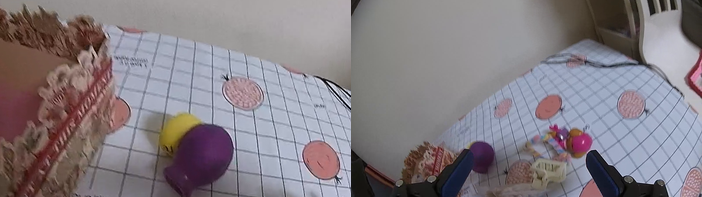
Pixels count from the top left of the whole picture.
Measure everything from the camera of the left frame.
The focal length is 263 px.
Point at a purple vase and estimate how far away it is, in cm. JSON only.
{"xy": [200, 158], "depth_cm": 22.4}
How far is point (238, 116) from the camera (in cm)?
33.3
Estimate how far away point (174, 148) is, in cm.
24.6
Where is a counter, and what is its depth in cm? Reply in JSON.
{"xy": [262, 151], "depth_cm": 30.4}
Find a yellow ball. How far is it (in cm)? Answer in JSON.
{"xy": [177, 127], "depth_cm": 24.4}
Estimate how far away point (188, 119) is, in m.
0.249
